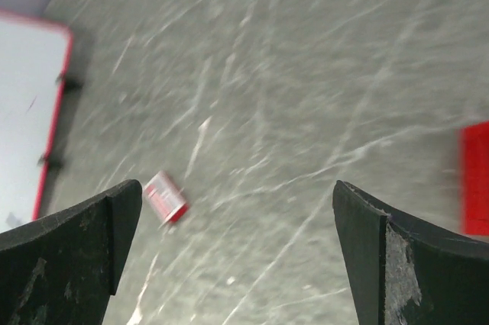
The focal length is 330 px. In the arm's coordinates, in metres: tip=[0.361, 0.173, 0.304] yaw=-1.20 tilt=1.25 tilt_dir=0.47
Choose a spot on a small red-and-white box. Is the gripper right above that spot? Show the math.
Small red-and-white box: pixel (165, 197)
Spot straight below the gripper: (314, 243)
Error right in the picture ~ -0.206 m
Error up in the picture ~ 0.066 m
Picture right, in the arm's axes = (cos(yaw), sin(yaw)) = (cos(-1.20), sin(-1.20)) = (0.362, -0.932)
Picture up, in the arm's axes = (-sin(yaw), cos(yaw)) = (0.932, 0.362)
Move = error right * picture right + error up * picture up = -0.206 * (0.362, -0.932) + 0.066 * (0.932, 0.362) = (-0.013, 0.216) m
Goal = tip + move = (0.361, 0.173) + (-0.013, 0.216) = (0.348, 0.389) m
Distance to move = sqrt((-0.013)**2 + 0.216**2) = 0.216 m
Lined up (within 0.02 m)? 0.216 >= 0.02, so no
